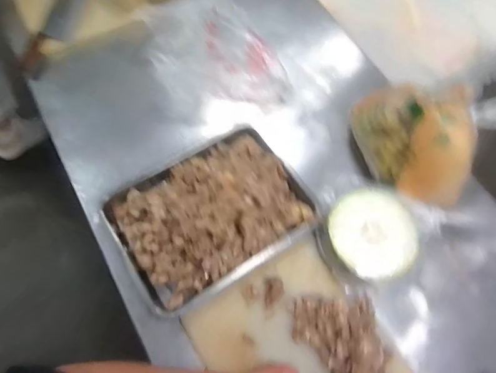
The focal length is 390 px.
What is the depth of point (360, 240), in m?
0.721
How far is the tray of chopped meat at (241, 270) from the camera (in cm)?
79.7
